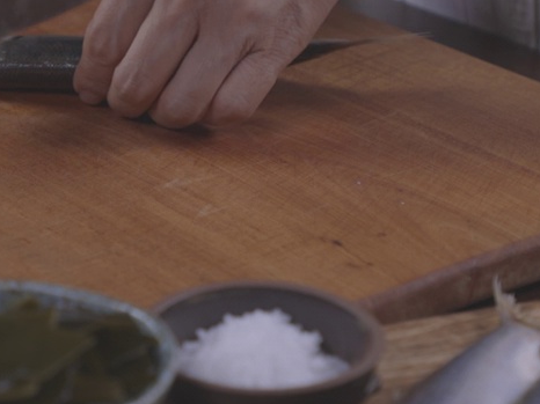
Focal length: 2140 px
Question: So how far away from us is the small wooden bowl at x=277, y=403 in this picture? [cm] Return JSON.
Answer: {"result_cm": 71.6}

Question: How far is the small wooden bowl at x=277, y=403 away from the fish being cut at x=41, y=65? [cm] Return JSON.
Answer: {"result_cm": 32.7}

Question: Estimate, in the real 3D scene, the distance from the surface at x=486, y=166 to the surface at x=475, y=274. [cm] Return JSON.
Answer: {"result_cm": 9.4}

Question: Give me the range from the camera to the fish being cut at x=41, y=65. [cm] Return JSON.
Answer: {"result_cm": 99.1}

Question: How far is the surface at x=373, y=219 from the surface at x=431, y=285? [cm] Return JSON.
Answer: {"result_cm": 5.6}

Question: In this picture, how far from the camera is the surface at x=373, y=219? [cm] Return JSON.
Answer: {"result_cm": 88.5}

